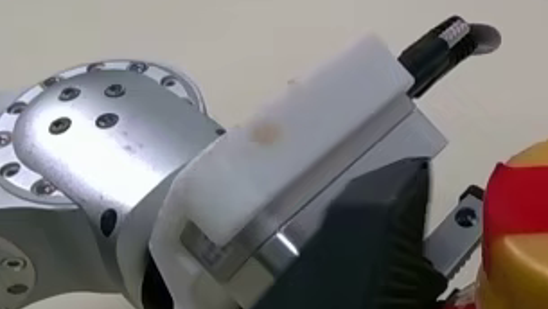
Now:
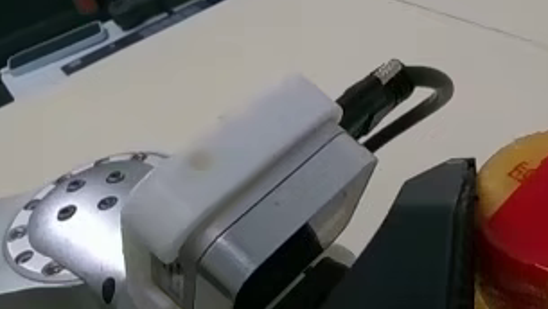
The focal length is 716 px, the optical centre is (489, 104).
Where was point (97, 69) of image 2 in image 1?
out of view
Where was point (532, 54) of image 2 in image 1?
out of view
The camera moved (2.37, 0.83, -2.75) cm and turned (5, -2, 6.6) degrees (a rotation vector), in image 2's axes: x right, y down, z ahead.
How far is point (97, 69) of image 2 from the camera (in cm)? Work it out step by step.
Match in image 1: out of view, so can't triangulate
Depth by eye ≈ 65.0 cm
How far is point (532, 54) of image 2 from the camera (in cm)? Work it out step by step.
Match in image 1: out of view, so can't triangulate
Depth by eye ≈ 49.2 cm
